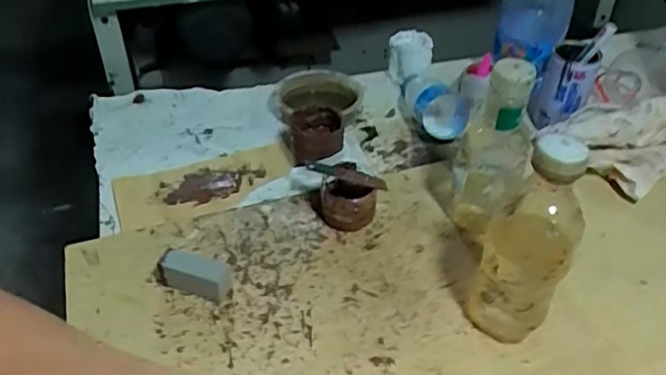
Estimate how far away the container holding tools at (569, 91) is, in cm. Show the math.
Opposite edges: (581, 44), (540, 129)
Physical span ≈ 12.7 cm
Apparent span = √((581 − 540)² + (129 − 44)²) = 94 px
Focal length ≈ 580 px
Distance from the camera = focal length × physical span / apparent span = 580 × 12.7 / 94 = 78.4 cm
